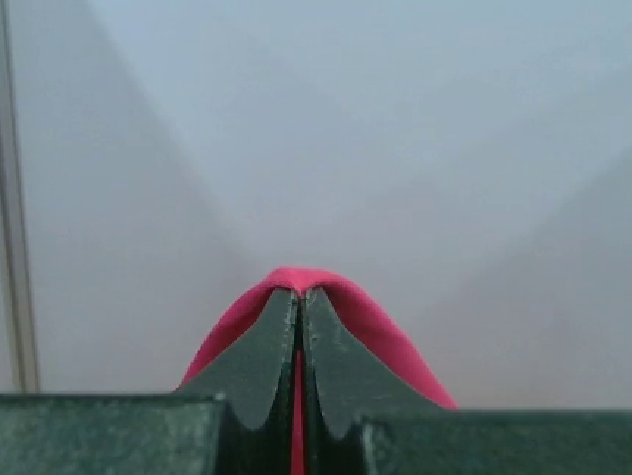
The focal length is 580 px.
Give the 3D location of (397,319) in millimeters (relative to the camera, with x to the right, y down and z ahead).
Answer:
(125, 127, 895)

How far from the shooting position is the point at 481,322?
914 mm

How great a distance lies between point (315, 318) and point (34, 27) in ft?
2.292

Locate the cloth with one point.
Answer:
(371,315)

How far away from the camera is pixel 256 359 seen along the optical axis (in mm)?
92

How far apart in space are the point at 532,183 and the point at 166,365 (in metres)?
0.609

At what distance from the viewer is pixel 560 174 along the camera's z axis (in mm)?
829

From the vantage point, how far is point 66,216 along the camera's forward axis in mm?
770

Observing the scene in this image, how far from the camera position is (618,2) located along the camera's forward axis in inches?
28.92

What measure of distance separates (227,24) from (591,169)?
1.812 ft

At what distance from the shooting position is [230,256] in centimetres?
82.4

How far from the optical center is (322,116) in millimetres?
757

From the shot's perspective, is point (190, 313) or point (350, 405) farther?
point (190, 313)

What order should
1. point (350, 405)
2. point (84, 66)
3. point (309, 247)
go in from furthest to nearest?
point (309, 247) > point (84, 66) > point (350, 405)

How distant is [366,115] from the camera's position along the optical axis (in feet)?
2.505

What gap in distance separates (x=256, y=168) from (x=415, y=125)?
22.3 cm

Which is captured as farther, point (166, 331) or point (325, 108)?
point (166, 331)

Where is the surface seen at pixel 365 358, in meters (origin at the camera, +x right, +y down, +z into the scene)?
(0.008, 0.020, 0.094)
